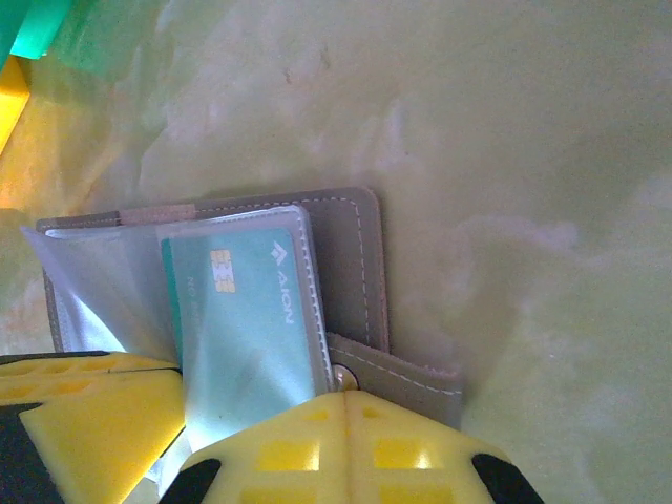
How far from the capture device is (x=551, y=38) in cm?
6.8

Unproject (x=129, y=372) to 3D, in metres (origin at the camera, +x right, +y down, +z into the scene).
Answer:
(-0.062, 0.036, 0.121)

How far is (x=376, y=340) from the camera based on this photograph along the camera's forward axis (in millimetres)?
92

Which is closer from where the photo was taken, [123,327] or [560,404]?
[560,404]

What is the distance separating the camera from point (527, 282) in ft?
0.25

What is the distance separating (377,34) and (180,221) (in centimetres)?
8.1

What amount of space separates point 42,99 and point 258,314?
0.504 ft

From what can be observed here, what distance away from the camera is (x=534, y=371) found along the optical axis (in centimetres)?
7.7

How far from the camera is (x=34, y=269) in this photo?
20.1cm

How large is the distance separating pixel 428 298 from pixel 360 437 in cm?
3.2

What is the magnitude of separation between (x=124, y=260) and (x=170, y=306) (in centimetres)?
2.8

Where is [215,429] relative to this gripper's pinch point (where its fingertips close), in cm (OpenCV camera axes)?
(-3.7, 1.4, 2.3)

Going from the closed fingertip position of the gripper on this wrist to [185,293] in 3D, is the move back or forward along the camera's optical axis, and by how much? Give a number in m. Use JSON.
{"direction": "forward", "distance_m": 0.021}

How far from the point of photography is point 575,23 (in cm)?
6.6

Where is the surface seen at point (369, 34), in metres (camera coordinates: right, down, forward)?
(0.006, -0.047, 0.087)

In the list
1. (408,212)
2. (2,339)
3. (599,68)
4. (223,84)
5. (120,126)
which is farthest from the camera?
(2,339)

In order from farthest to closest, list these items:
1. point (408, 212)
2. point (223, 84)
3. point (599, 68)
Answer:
point (223, 84), point (408, 212), point (599, 68)

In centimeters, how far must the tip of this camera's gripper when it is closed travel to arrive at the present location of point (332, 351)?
1.4

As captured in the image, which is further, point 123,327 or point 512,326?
point 123,327

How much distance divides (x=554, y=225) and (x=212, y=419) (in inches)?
3.96

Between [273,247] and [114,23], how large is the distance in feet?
0.35

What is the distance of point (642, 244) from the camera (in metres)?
0.07

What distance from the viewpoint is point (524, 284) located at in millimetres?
76

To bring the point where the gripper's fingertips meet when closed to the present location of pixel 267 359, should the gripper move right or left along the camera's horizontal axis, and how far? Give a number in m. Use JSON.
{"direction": "left", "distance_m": 0.019}

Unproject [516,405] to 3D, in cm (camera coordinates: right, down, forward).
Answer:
(3.5, 3.0, 8.0)

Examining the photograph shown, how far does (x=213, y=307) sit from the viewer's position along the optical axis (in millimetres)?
107
